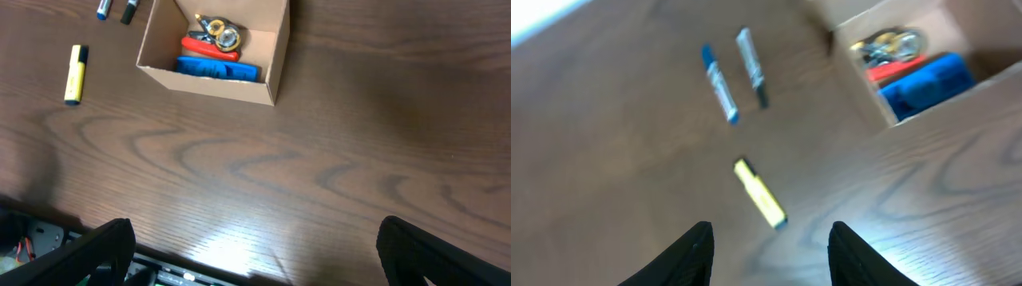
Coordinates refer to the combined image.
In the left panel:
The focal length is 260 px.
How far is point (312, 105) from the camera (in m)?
0.412
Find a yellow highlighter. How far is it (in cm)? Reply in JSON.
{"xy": [74, 75], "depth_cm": 47.6}
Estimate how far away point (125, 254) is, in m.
0.092
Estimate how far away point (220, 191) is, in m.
0.413
